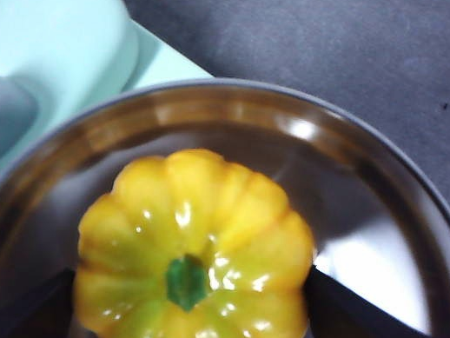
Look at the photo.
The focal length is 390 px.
Query: wrist cam: the pumpkin above or below the jaws' center line, how far
Use inches.
Result: Target offset 0.6 in up.
Query: What's the range from the camera to the pumpkin, in inches?
Result: 3.9 in.
